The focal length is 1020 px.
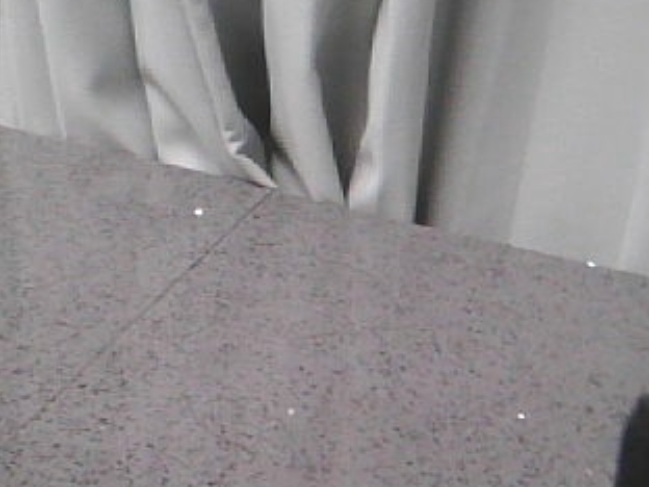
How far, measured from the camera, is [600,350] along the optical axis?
1.553 ft

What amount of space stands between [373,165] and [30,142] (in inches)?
8.81

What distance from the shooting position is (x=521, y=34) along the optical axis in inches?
21.47

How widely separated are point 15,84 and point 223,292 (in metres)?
0.241

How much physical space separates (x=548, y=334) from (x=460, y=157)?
136mm

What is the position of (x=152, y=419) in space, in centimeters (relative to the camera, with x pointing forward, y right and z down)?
(40.8, -6.8, 7.0)

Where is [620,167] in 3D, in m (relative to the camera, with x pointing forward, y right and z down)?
(0.537, 0.155, -0.040)

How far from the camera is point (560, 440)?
1.361 ft

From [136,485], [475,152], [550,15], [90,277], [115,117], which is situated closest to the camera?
[136,485]

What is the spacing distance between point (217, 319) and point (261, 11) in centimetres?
18.5

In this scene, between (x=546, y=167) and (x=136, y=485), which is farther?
(x=546, y=167)

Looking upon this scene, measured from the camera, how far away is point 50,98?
632 mm

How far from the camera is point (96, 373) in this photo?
0.431 meters

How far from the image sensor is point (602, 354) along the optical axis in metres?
0.470

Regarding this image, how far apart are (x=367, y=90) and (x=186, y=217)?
12.4 cm

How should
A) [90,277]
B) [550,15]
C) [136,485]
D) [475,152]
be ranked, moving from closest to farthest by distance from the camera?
[136,485]
[90,277]
[550,15]
[475,152]

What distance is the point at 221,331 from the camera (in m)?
0.466

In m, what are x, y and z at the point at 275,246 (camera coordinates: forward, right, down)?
(0.540, -0.026, 0.002)

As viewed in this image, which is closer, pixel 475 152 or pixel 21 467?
pixel 21 467

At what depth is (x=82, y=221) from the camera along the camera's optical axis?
54.8 centimetres

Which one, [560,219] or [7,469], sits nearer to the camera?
[7,469]

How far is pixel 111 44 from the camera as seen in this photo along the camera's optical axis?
1.983 ft

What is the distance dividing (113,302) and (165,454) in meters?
0.112
